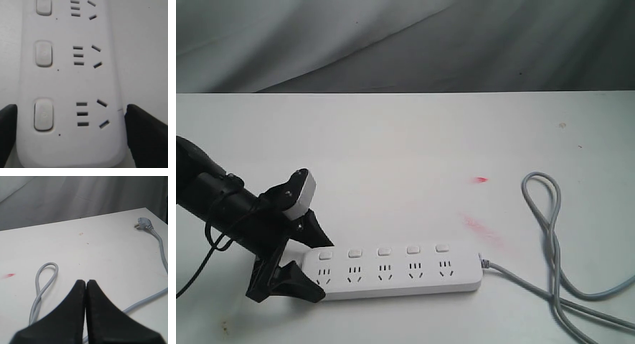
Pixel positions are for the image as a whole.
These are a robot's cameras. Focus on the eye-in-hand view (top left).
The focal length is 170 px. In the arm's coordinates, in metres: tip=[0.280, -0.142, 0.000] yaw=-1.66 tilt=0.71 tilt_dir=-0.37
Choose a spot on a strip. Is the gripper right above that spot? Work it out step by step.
Strip: at (68, 82)
Spot straight below the gripper: (73, 124)
Gap right in the picture ≈ -0.006 m
Gap up in the picture ≈ 0.027 m
Picture right, in the arm's axes = (cos(yaw), sin(yaw)) = (cos(-1.66), sin(-1.66)) = (-0.089, -0.996)
Picture up, in the arm's axes = (-sin(yaw), cos(yaw)) = (0.996, -0.089)
Move = gap right * picture right + gap up * picture up = -0.006 * (-0.089, -0.996) + 0.027 * (0.996, -0.089) = (0.027, 0.004) m
Target = tip + move = (0.280, -0.142) + (0.027, 0.004) = (0.307, -0.138) m
Distance to move = sqrt(0.027^2 + 0.004^2) = 0.027 m
Lined up (within 0.02 m)? 0.027 >= 0.02, so no
